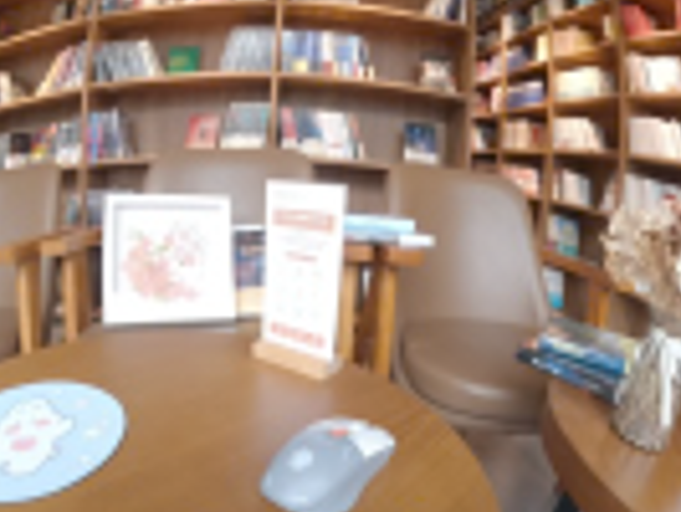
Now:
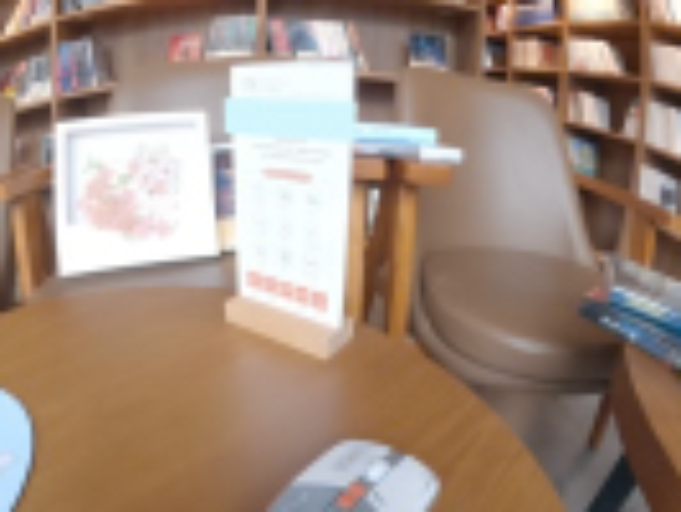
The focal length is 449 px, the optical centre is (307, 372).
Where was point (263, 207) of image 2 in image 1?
[284, 278]
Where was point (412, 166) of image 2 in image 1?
[392, 250]
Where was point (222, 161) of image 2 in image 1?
[241, 240]
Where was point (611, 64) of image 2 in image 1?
[592, 140]
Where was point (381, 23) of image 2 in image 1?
[380, 111]
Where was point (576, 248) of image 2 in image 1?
[539, 316]
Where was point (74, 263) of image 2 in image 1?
[116, 315]
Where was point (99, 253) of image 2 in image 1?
[138, 309]
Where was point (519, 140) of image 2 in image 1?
[491, 225]
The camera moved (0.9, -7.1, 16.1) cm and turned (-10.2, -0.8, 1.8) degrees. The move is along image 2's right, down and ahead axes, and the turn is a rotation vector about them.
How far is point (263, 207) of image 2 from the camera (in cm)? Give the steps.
Match in image 1: (284, 278)
Lens distortion: too large to triangulate
Estimated depth ≈ 32.7 cm
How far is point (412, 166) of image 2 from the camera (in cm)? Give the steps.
Match in image 1: (392, 250)
Lens distortion: too large to triangulate
Estimated depth ≈ 55.4 cm
